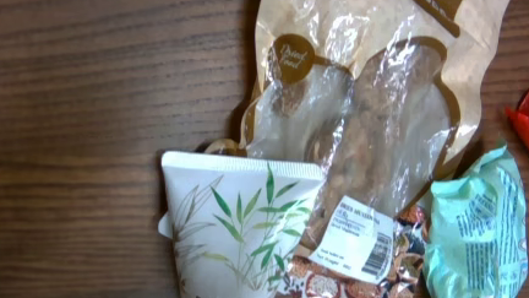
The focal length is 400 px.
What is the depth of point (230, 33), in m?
0.21
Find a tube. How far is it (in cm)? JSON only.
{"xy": [239, 198], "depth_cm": 20.0}
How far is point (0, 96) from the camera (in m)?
0.19
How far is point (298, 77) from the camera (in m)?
0.20
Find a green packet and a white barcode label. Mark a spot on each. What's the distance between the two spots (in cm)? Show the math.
Green packet: at (475, 252), depth ≈ 23.9 cm
White barcode label: at (353, 252), depth ≈ 21.8 cm
Offset in the image plane ≈ 8.2 cm
Depth offset = 23.9 - 21.8 = 2.1 cm
Straight-line distance = sqrt(offset in the image plane^2 + depth offset^2) = sqrt(8.2^2 + 2.1^2) = 8.5 cm
